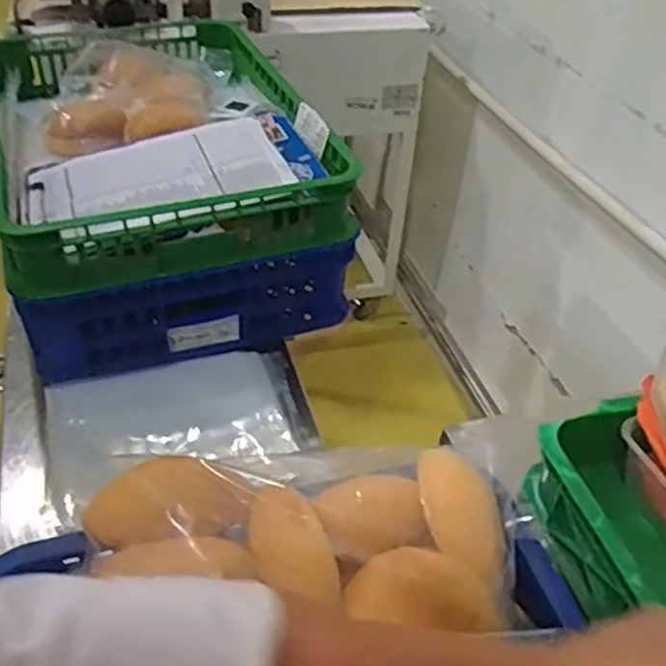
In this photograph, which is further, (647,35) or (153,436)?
(647,35)

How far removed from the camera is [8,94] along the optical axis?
989 mm

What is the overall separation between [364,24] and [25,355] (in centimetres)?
125.1

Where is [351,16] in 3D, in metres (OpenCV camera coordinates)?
(0.047, -0.795, 1.764)

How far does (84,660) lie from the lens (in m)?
0.253

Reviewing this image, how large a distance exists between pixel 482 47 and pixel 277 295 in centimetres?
128.3

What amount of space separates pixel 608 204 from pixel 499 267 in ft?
1.760

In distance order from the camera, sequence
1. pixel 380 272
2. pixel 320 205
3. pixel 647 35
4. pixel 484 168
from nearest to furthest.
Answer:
pixel 320 205 < pixel 647 35 < pixel 484 168 < pixel 380 272

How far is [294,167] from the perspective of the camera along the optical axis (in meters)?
0.845

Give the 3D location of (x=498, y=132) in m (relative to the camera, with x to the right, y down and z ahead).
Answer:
(0.447, -0.543, 1.914)

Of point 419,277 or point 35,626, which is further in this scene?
point 419,277

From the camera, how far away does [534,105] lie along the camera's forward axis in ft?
5.540

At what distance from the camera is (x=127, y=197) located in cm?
83.7

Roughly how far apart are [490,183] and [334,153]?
48.28 inches

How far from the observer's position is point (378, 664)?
0.884 feet

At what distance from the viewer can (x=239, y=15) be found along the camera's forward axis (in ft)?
4.976

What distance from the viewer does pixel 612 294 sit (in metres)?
1.599

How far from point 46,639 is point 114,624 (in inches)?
0.93

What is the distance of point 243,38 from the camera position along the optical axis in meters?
1.073

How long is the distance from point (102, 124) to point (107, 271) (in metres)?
0.290

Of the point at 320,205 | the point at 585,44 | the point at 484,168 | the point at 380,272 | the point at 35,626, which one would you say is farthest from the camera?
the point at 380,272

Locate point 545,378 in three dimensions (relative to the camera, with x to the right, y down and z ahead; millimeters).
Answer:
(537, 114, 1806)

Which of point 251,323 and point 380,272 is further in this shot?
point 380,272
